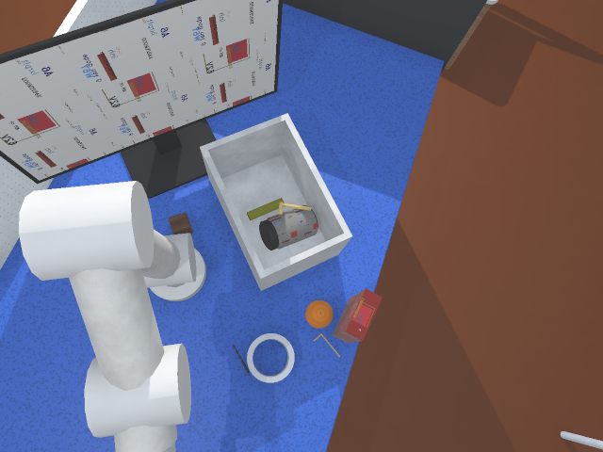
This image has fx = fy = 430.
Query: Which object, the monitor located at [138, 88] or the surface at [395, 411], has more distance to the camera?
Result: the surface at [395, 411]
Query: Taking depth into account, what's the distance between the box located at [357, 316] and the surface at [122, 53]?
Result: 61.0 cm
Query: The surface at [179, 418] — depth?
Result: 52.3 cm
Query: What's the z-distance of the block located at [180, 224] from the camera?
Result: 97.1 cm
